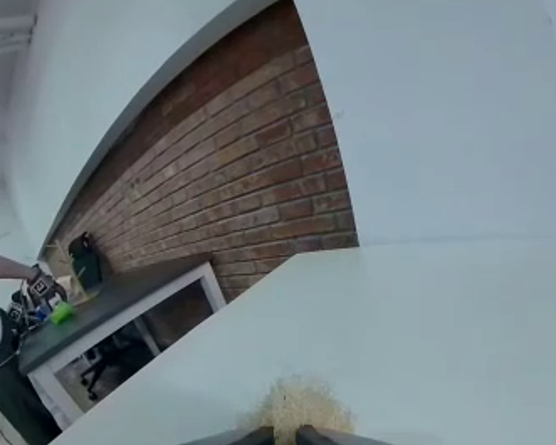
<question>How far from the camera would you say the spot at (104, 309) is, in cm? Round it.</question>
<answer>72</answer>
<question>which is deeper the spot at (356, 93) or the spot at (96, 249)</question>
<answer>spot at (96, 249)</answer>
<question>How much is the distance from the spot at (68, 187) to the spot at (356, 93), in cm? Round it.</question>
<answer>182</answer>
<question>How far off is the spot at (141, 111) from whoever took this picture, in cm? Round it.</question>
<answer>101</answer>
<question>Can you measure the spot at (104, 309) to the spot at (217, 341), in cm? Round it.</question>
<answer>68</answer>
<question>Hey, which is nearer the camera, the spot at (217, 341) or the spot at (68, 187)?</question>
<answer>spot at (217, 341)</answer>
